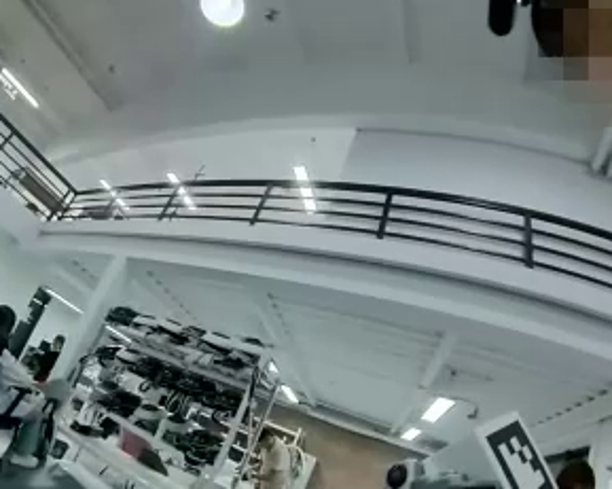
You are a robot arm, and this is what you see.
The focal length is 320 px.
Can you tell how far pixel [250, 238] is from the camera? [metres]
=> 3.02
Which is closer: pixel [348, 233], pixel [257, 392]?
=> pixel [257, 392]
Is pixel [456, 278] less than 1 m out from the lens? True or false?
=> False
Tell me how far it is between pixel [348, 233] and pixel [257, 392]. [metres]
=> 1.70
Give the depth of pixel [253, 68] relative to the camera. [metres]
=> 4.87
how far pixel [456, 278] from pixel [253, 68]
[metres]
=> 4.17
